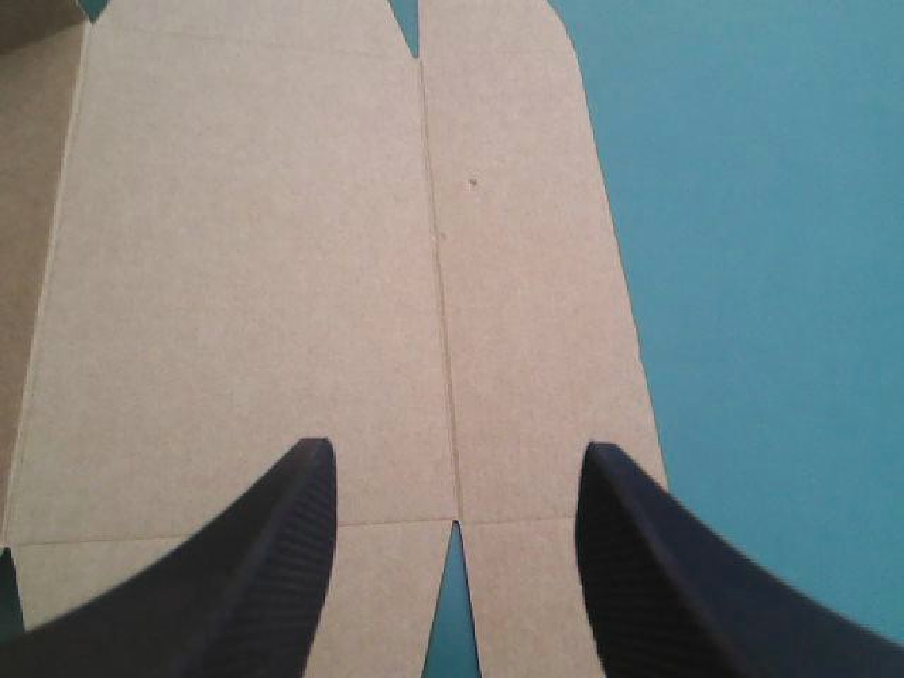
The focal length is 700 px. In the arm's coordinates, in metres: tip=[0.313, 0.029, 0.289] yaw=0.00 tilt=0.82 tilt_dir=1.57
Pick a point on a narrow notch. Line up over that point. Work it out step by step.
Narrow notch: at (452, 579)
Going straight down, the gripper lands at: (445, 588)
Error right in the image: about 0.003 m
Error up in the image: about 0.004 m
Image right, in the arm's axes = (cos(yaw), sin(yaw)) = (cos(0.00), sin(0.00)) = (1.000, 0.000)
Image up, in the arm's axes = (-sin(yaw), cos(yaw)) = (0.000, 1.000)
Move = error right * image right + error up * image up = 0.003 * (1.000, 0.000) + 0.004 * (0.000, 1.000) = (0.003, 0.004) m
Target = tip + move = (0.313, 0.029) + (0.003, 0.004) = (0.316, 0.033) m
Distance to move = sqrt(0.003^2 + 0.004^2) = 0.005 m
Lined up before the move (within 0.02 m)? 0.005 < 0.02, so yes
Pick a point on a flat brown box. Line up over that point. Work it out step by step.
Flat brown box: at (254, 283)
Going straight down, the gripper lands at: (445, 588)
Error right in the image: about -0.099 m
Error up in the image: about 0.141 m
Image right, in the arm's axes = (cos(yaw), sin(yaw)) = (cos(0.00), sin(0.00)) = (1.000, 0.000)
Image up, in the arm's axes = (-sin(yaw), cos(yaw)) = (0.000, 1.000)
Move = error right * image right + error up * image up = -0.099 * (1.000, 0.000) + 0.141 * (0.000, 1.000) = (-0.099, 0.141) m
Target = tip + move = (0.313, 0.029) + (-0.099, 0.141) = (0.214, 0.170) m
Distance to move = sqrt((-0.099)^2 + 0.141^2) = 0.172 m
Lined up before the move (within 0.02 m)? 0.172 >= 0.02, so no
